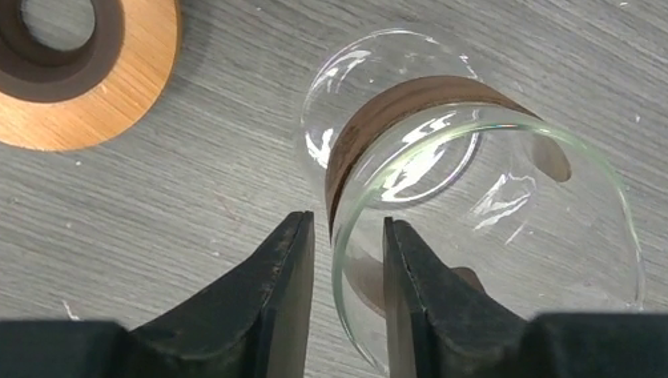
- sensor-to-surface at (x=465, y=304) distance: 88 mm
- viewer distance to the surface at (x=274, y=20): 236 mm
- deeper of the surface at (x=226, y=294) and the surface at (x=89, y=140): the surface at (x=89, y=140)
- camera-to-surface at (x=294, y=288) distance: 104 mm
- camera depth of the surface at (x=250, y=13): 234 mm
